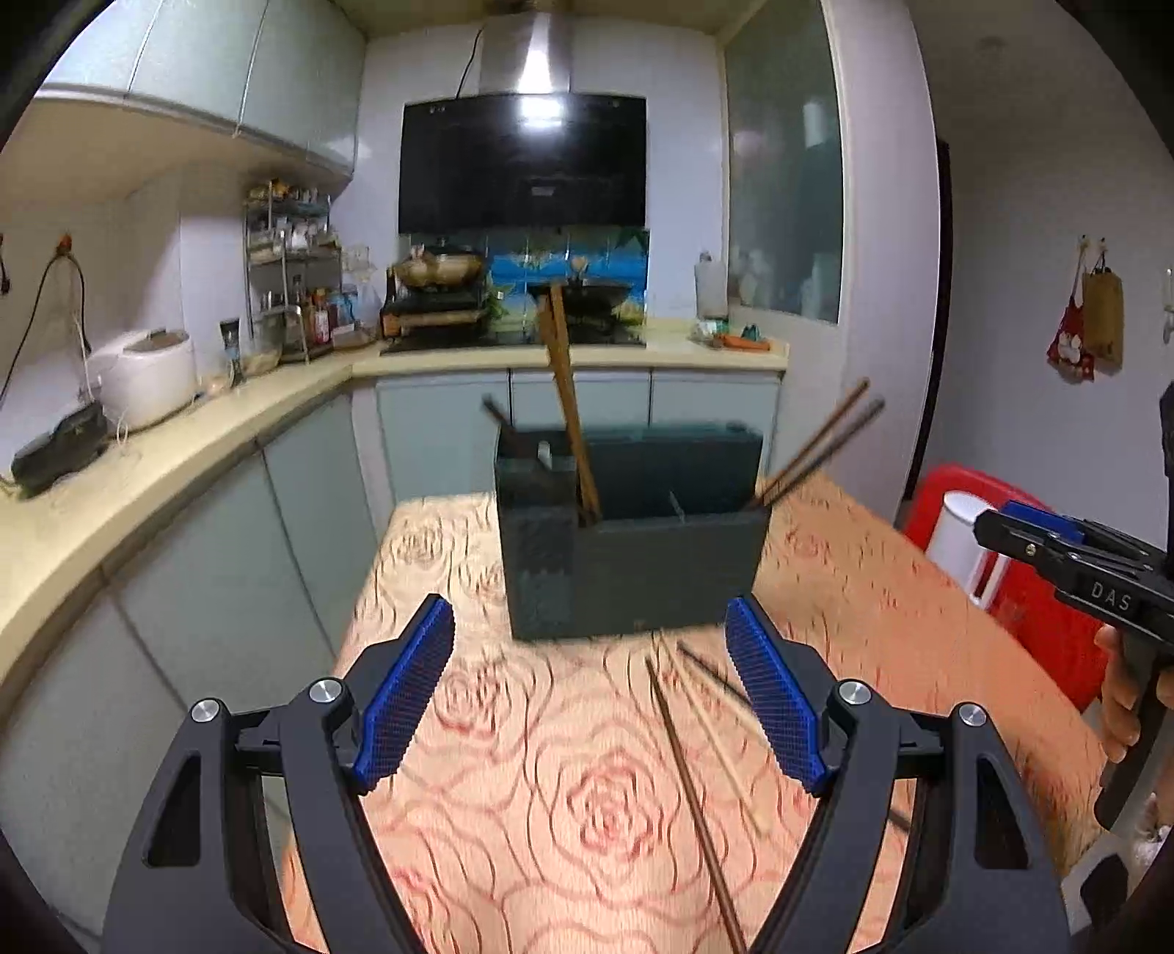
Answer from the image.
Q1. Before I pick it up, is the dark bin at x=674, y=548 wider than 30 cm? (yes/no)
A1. no

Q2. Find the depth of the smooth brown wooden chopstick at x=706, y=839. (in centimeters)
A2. around 20.1 cm

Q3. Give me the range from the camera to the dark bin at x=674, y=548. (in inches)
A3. around 13.1 in

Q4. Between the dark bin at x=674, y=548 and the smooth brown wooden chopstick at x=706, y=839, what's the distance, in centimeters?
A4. around 21.0 cm

